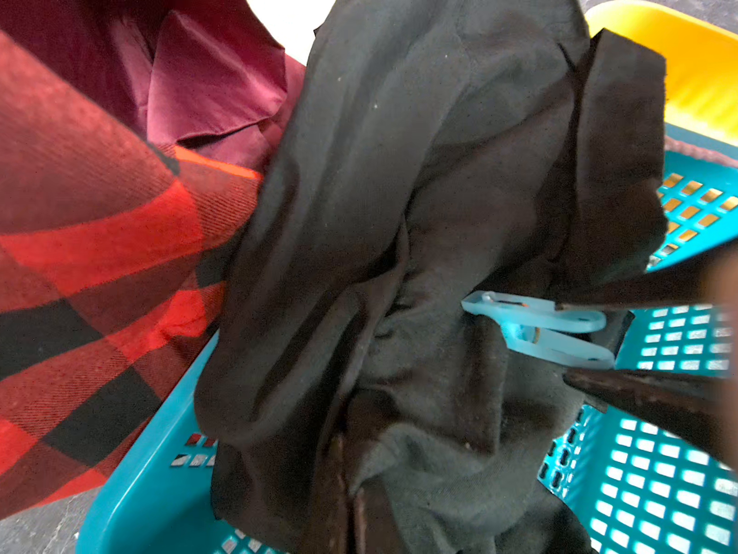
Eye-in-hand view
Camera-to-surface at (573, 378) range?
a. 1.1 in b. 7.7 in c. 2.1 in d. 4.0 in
d. 4.0 in
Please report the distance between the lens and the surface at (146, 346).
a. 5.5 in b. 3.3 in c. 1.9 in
a. 5.5 in
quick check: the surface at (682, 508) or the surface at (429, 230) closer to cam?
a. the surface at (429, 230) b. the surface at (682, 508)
a. the surface at (429, 230)
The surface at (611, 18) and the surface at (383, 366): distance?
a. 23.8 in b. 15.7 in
b. 15.7 in
